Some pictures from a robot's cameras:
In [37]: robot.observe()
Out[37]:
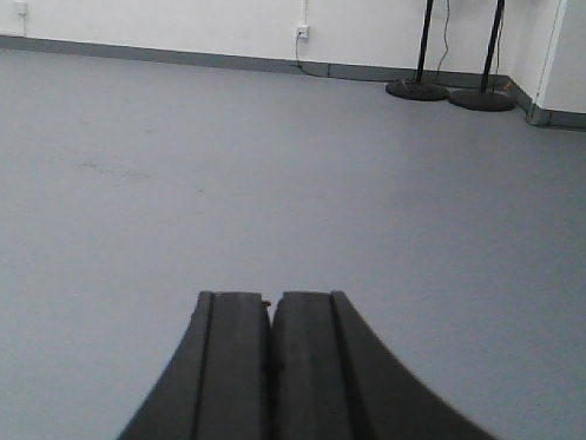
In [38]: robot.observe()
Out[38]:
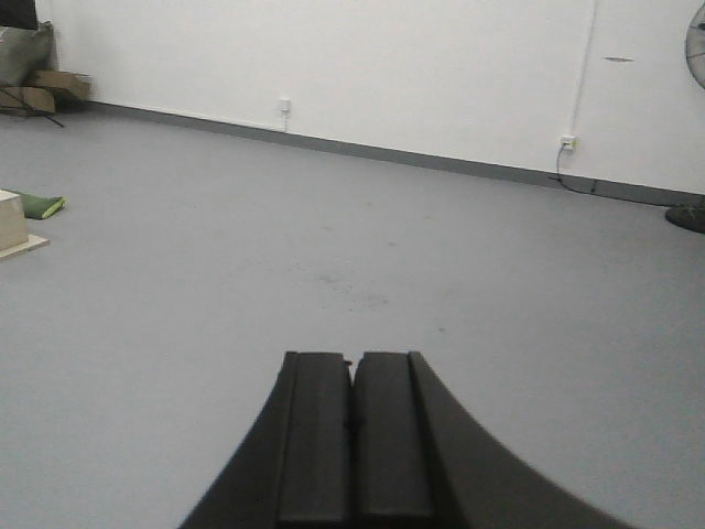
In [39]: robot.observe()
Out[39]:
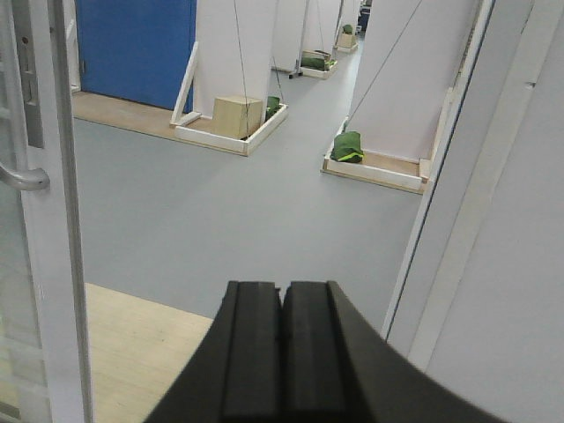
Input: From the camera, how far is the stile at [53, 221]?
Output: 0.68 metres
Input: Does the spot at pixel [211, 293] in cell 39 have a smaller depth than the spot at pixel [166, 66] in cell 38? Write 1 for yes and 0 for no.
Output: 1
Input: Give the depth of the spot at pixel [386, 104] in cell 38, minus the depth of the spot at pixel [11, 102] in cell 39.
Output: 3.28 metres
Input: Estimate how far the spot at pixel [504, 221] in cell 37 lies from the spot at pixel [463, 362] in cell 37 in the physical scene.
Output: 0.88 metres
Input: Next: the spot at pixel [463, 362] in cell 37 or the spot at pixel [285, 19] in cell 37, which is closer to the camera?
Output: The spot at pixel [463, 362] in cell 37
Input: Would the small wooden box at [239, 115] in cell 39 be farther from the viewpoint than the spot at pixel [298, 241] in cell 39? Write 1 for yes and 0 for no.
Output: 1
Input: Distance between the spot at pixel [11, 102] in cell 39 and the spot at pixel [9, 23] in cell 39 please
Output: 0.11 metres
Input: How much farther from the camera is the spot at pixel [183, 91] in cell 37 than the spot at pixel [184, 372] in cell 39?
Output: 3.53 metres
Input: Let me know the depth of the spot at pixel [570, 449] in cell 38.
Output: 1.36 metres
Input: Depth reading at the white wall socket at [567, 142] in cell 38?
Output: 3.46 metres
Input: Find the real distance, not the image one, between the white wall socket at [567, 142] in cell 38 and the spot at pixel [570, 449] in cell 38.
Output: 2.53 metres
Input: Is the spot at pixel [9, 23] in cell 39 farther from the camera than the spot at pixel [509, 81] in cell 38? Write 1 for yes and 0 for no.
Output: 0
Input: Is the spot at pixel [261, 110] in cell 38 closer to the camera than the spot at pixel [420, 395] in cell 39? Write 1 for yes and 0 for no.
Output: 0
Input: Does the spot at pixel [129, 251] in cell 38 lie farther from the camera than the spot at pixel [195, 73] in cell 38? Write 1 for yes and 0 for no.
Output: 0
